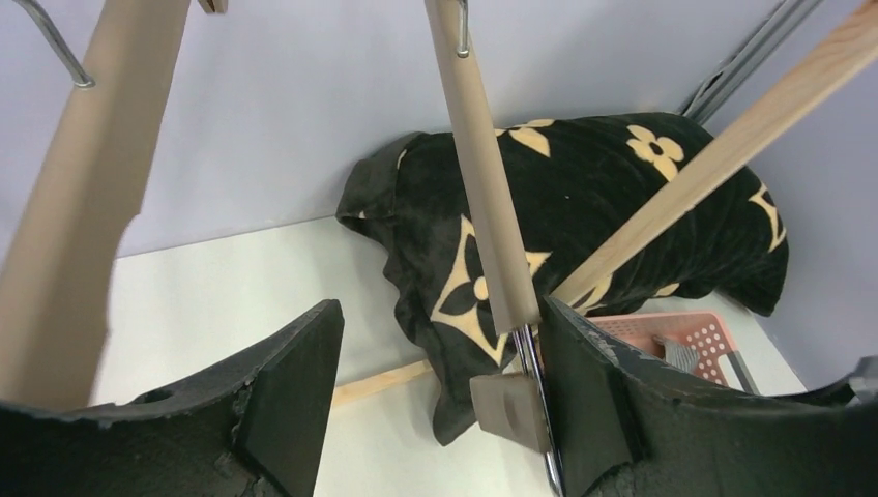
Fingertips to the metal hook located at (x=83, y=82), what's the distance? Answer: The separation between the fingertips and the metal hook located at (x=83, y=82) measures 4.9 in.
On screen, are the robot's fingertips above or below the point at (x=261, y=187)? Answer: The robot's fingertips appear below the point at (x=261, y=187) in the image.
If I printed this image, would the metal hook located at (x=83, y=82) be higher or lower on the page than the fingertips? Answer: In the image, the metal hook located at (x=83, y=82) appears higher than the fingertips.
